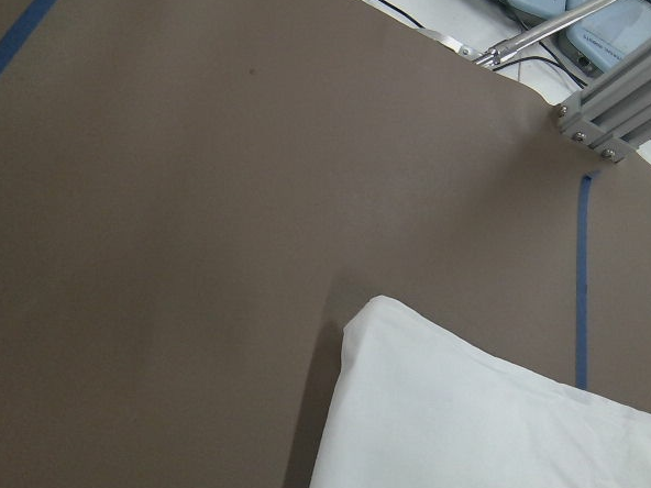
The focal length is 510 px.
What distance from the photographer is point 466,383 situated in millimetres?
306

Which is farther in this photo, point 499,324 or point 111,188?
point 499,324

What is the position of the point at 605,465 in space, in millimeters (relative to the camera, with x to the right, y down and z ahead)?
(179, 142, 322)

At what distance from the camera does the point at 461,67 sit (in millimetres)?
416

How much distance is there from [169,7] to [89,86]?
0.082 meters

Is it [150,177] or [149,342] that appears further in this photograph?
[150,177]

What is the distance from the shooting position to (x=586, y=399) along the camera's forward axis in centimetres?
33.7

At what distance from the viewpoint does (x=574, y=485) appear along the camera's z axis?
0.308 m

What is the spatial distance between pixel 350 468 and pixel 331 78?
250mm

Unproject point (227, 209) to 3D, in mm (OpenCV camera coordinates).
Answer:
(-55, -20, 289)

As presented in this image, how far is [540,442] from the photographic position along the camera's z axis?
310mm

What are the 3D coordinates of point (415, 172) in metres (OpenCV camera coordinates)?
(0.062, -0.050, 0.355)

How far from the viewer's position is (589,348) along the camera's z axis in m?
0.356

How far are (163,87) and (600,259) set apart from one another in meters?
0.339

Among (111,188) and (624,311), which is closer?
(111,188)

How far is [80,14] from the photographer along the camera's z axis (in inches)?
11.80

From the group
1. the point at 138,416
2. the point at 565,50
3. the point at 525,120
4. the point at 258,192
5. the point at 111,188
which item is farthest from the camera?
the point at 565,50

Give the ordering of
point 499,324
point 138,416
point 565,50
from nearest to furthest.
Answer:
point 138,416 → point 499,324 → point 565,50

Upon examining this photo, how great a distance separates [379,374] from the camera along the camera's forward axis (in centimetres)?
28.7

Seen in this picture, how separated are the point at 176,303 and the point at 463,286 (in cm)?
18.2

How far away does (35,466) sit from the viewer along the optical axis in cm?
21.1

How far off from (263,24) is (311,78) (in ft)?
0.162

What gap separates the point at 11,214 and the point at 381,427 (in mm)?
214
